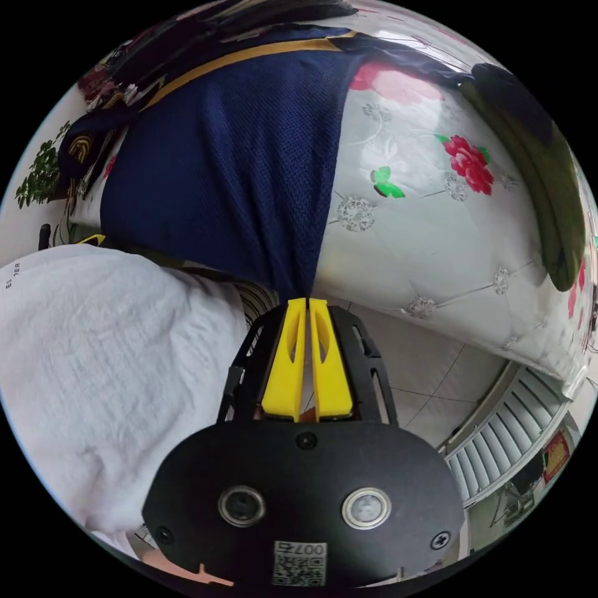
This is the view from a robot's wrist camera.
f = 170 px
closer: the point at <435, 260> or the point at <323, 400> ... The point at <323, 400>.
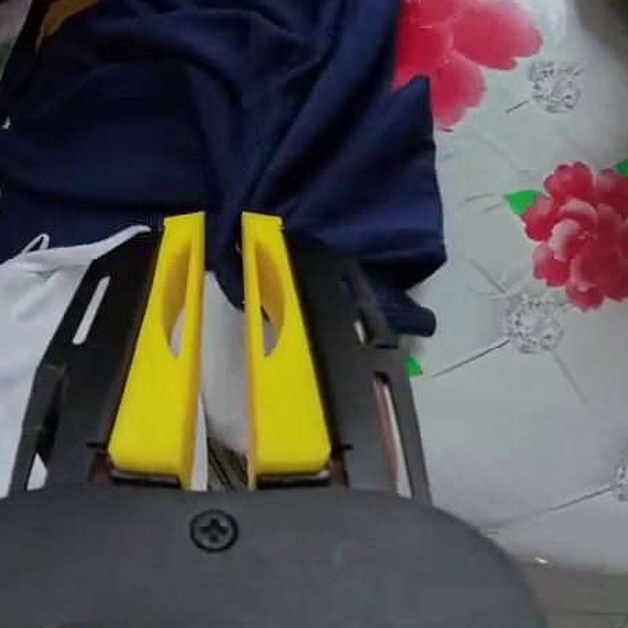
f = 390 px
closer: the point at <229, 6> or the point at <326, 425> ... The point at <326, 425>.
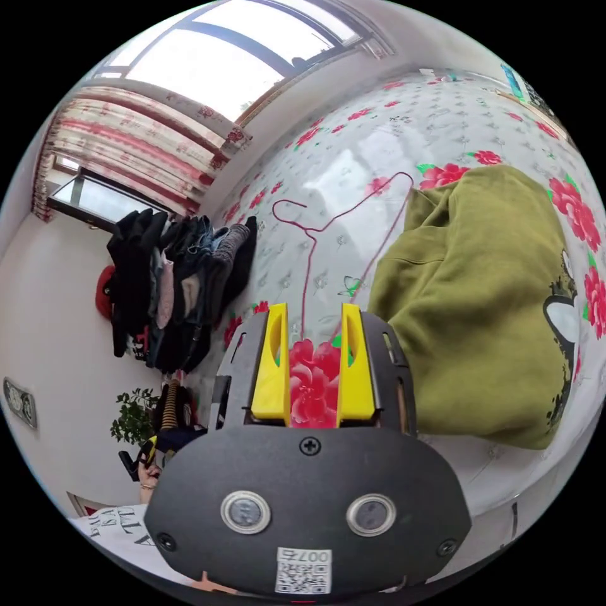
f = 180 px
closer: the point at <370, 185> or the point at <168, 253> ... The point at <370, 185>.
